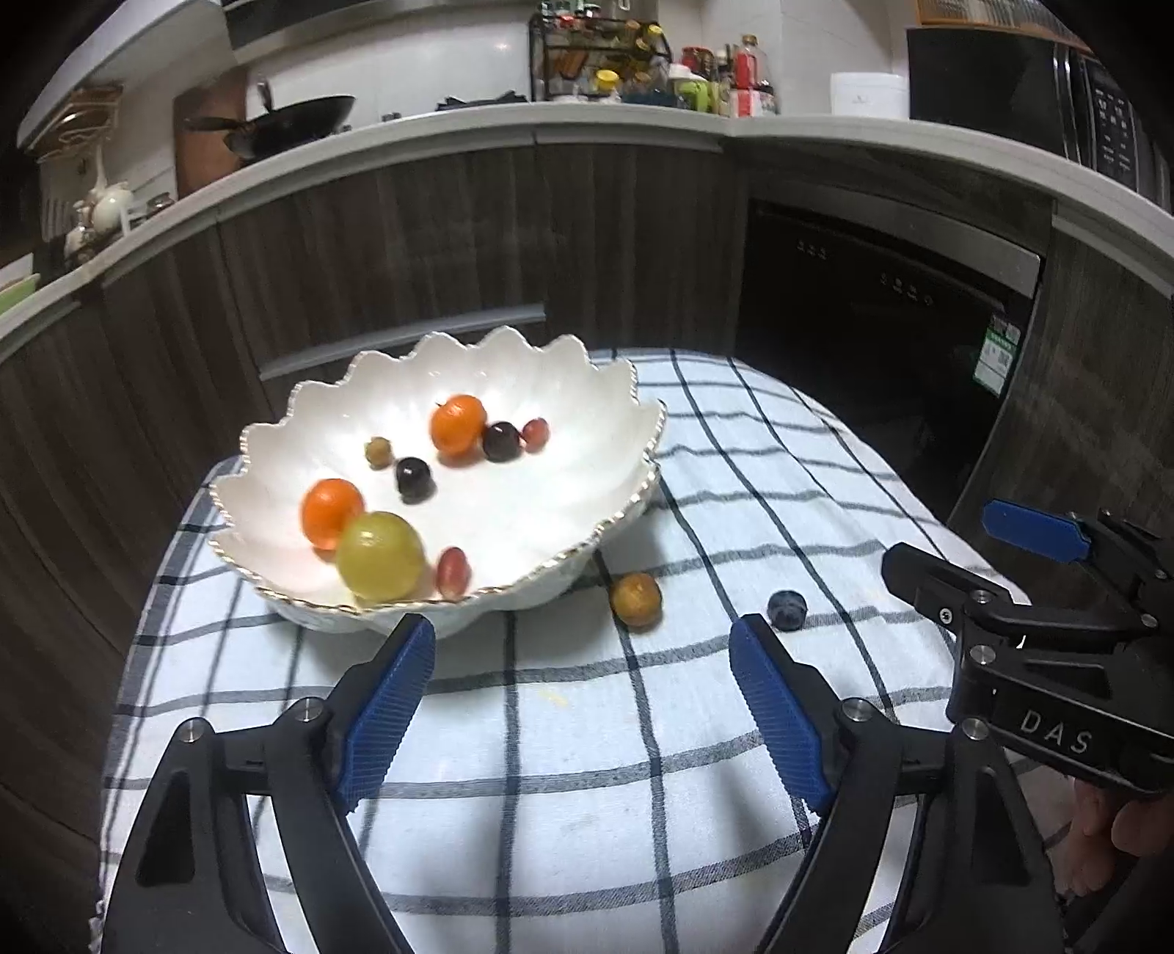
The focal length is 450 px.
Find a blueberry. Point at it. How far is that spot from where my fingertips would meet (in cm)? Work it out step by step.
Where the fingertips would meet: at (581, 618), depth ≈ 13.1 cm
Blueberry: at (413, 478), depth ≈ 28.0 cm
Forward = object depth − fingertip depth = 28.0 − 13.1 = 14.9 cm
Right of the fingertips ≈ -11.0 cm
Down from the fingertips ≈ -4.9 cm
Total distance = √(forward² + right² + down²) = √(14.9² + (-11.0)² + (-4.9)²) = 19.2 cm
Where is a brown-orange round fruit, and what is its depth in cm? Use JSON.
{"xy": [332, 501], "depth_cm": 23.3}
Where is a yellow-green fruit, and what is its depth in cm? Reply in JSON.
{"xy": [381, 551], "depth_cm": 20.3}
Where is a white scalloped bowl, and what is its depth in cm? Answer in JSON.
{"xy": [527, 521], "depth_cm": 27.5}
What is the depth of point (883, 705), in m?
0.17
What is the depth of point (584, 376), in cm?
32.5
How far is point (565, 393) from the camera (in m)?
0.34
